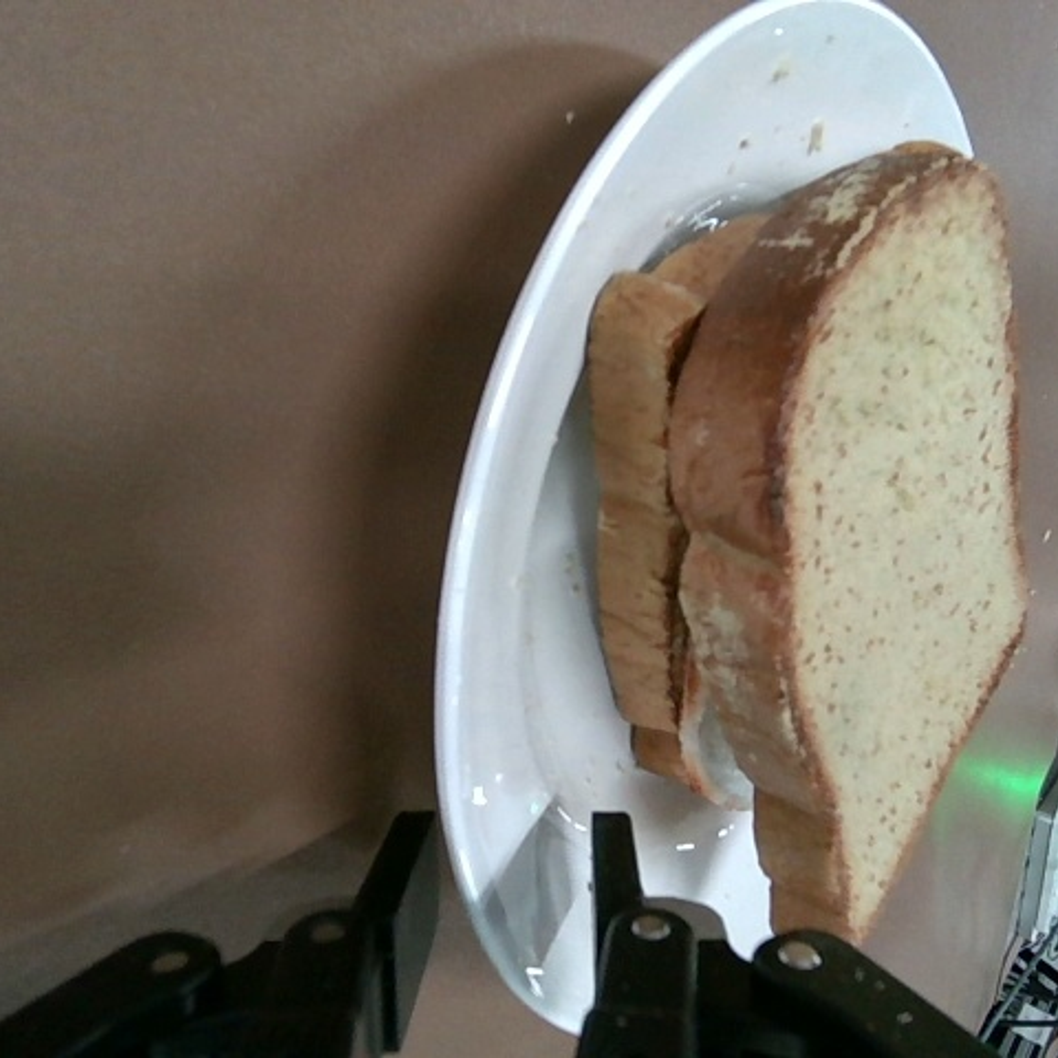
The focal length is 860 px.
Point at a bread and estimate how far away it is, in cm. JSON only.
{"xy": [840, 430], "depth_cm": 13.4}
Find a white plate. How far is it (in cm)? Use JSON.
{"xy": [532, 737], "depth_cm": 16.2}
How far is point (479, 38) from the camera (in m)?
0.140
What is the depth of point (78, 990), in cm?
10.3
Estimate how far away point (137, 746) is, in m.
0.120
